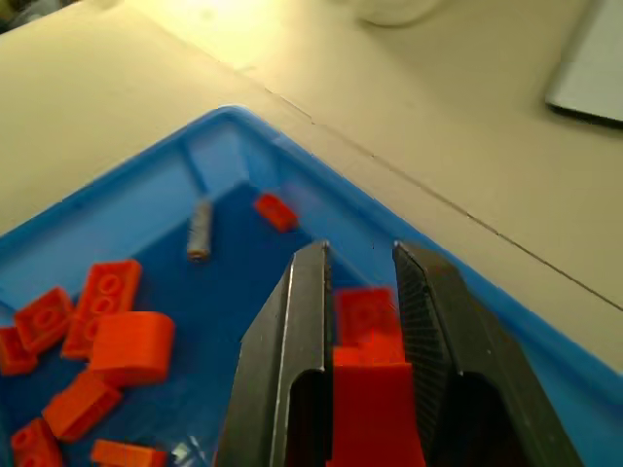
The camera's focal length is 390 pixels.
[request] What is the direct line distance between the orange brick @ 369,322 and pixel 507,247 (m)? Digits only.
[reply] 0.099
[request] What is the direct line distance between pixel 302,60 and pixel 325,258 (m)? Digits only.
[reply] 0.344
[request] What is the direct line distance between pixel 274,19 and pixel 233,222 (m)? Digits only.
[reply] 0.302
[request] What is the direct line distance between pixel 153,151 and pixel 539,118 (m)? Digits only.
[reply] 0.273
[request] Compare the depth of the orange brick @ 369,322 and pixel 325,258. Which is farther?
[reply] orange brick @ 369,322
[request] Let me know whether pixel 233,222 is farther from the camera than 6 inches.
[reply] Yes.
